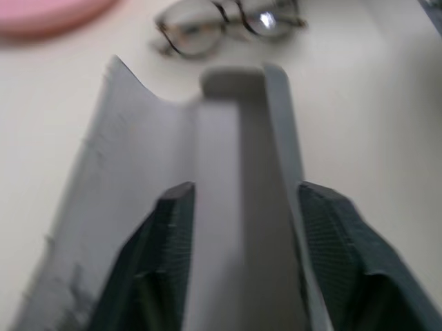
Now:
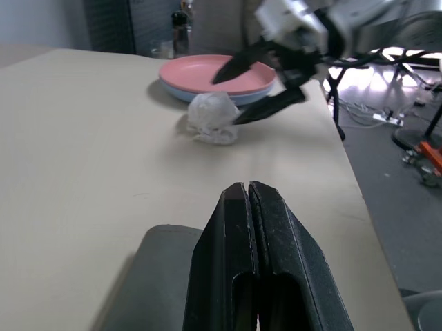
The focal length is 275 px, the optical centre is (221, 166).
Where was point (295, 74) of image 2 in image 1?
out of view
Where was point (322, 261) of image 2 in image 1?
on the gripper
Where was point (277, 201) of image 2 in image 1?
on the gripper
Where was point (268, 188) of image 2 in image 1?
on the gripper
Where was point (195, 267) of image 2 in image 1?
on the gripper
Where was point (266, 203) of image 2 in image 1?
on the gripper
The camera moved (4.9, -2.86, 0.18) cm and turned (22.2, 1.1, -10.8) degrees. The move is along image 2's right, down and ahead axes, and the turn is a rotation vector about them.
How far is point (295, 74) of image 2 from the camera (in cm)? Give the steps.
Same point in image 1: out of view, so can't triangulate
Depth by eye ≈ 27.5 cm
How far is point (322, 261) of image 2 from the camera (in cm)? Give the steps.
Same point in image 1: it moves with the camera, so can't triangulate
Depth by eye ≈ 6.3 cm
